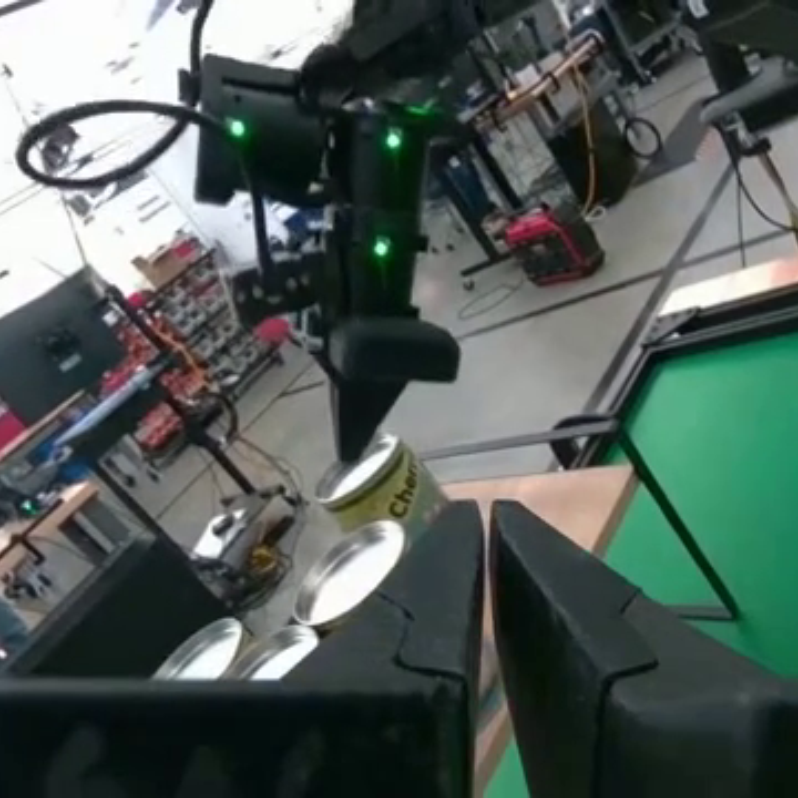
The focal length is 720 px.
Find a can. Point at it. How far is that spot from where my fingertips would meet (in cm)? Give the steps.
Where the fingertips would meet: at (485, 532), depth ~ 11.0 cm
Can: at (380, 488), depth ~ 43.7 cm
Forward = object depth - fingertip depth = 43.7 - 11.0 = 32.7 cm
Right of the fingertips ~ -3.4 cm
Down from the fingertips ~ 3.1 cm
Total distance = sqrt(forward**2 + right**2 + down**2) = sqrt(32.7**2 + (-3.4)**2 + 3.1**2) = 33.0 cm
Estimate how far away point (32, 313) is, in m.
2.984
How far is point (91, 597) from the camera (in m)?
2.475
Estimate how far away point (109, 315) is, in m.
3.256
